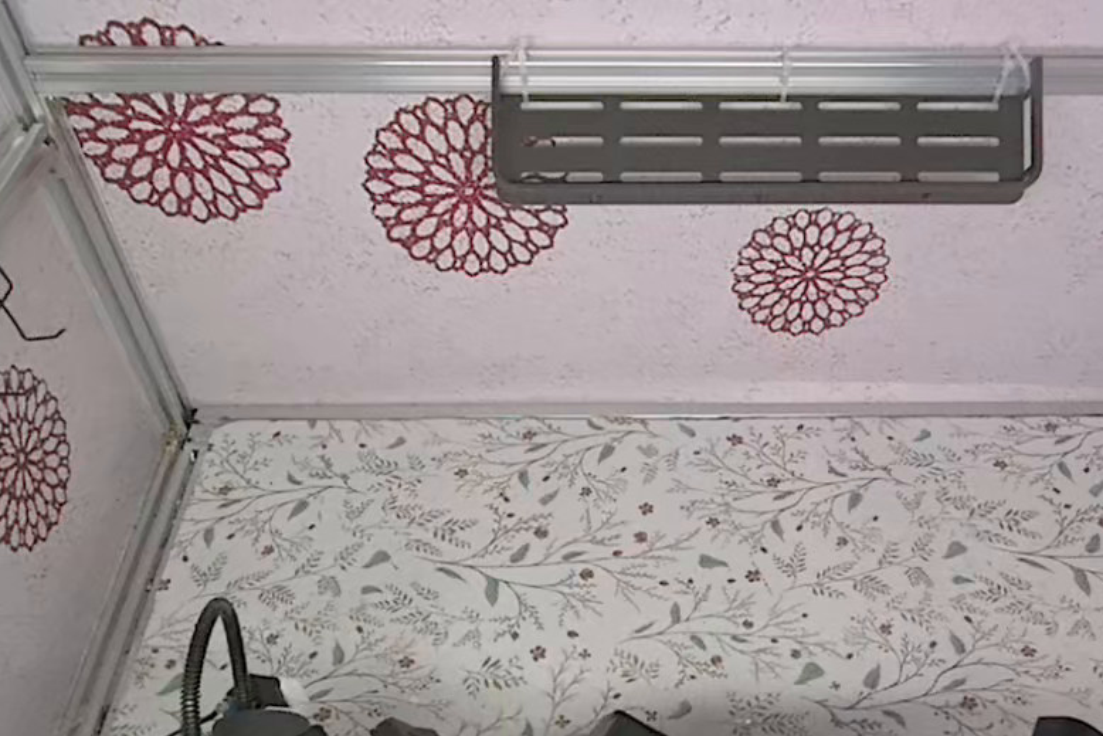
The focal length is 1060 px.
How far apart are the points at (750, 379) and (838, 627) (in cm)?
35.1
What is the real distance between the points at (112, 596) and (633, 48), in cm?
77.6
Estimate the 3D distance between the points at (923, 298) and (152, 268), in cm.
83.3
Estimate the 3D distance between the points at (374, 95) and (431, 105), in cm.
5.2
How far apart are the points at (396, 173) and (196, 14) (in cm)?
21.7
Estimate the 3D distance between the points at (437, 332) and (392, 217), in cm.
15.6
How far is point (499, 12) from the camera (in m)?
0.924
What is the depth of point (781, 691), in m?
1.004
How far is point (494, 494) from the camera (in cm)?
115.9
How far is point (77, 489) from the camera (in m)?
1.071
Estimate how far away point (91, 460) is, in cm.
110.6
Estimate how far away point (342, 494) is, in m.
1.158
